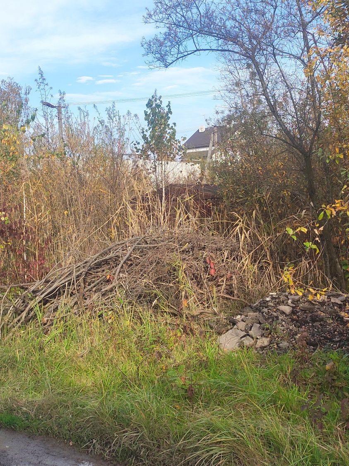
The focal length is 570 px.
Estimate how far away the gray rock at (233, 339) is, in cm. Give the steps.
Endpoints: (220, 347), (244, 332)
Physical size ≈ 29.1 cm
Apparent size = √((244 − 220)² + (347 − 332)²) = 28 px
Depth = focal length × physical size / apparent size = 570 × 29.1 / 28 = 592.4 cm
